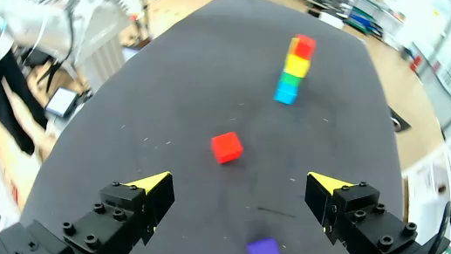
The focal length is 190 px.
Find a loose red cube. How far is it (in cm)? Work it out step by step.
Position in the image: (227, 147)
Edges: (213, 152), (240, 143)
Apparent size = sqrt((240 - 213)^2 + (152 - 143)^2) = 28 px
Real size: about 3.9 cm
Depth = focal length * real size / apparent size = 190 * 3.9 / 28 = 26.5 cm
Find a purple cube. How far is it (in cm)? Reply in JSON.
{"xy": [263, 251], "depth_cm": 16.5}
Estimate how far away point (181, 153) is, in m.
0.25
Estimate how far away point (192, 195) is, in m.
0.22
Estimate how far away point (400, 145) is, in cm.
141.8
